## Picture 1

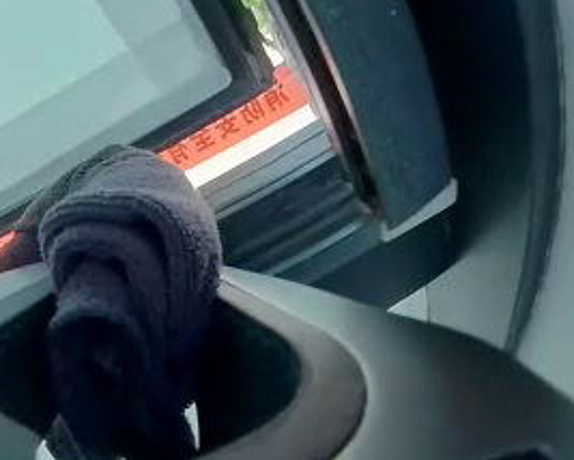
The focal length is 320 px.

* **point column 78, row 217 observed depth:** 7 cm
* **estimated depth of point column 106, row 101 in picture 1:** 24 cm
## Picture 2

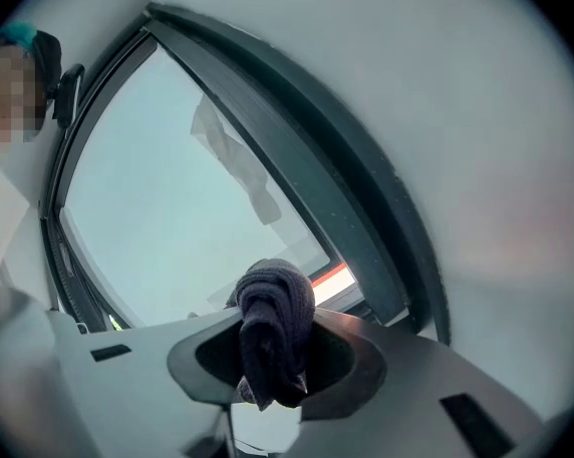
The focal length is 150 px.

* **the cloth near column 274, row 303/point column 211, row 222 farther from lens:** Point column 211, row 222
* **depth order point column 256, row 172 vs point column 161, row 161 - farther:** Point column 161, row 161
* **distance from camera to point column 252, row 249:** 32 cm
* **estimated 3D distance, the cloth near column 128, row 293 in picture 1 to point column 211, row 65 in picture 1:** 21 cm
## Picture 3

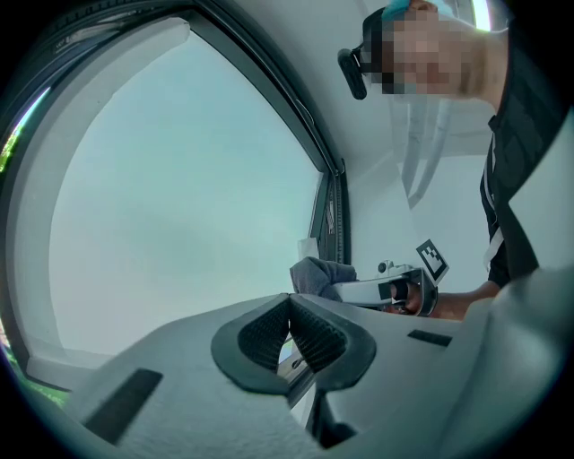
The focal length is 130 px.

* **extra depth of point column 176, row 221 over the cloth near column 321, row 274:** 5 cm
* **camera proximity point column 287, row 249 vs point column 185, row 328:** Point column 185, row 328
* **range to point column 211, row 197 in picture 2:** 29 cm
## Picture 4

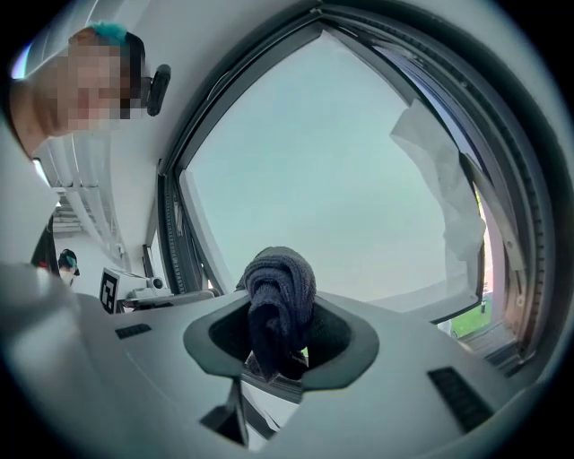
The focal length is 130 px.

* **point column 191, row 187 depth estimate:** 52 cm
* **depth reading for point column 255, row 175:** 36 cm
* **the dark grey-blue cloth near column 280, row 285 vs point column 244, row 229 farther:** Point column 244, row 229
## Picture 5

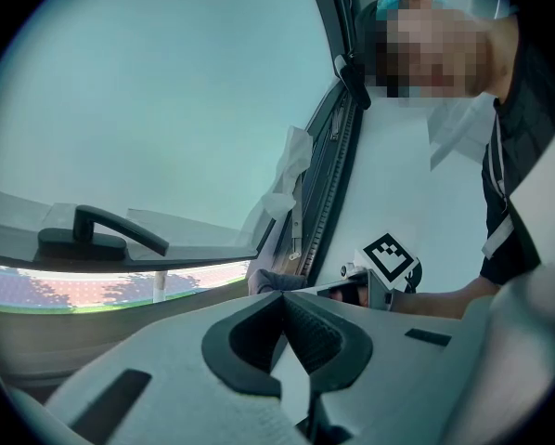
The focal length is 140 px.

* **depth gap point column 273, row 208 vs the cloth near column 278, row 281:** 17 cm
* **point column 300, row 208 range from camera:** 41 cm
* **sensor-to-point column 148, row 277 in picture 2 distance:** 33 cm
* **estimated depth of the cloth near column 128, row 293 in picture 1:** 8 cm
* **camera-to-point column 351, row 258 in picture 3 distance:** 52 cm
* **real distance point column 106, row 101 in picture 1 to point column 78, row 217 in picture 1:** 22 cm
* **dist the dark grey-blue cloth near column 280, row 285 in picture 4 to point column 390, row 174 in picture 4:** 28 cm
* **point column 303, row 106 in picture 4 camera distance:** 26 cm
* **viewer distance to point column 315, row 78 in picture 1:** 10 cm
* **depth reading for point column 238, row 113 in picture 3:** 27 cm
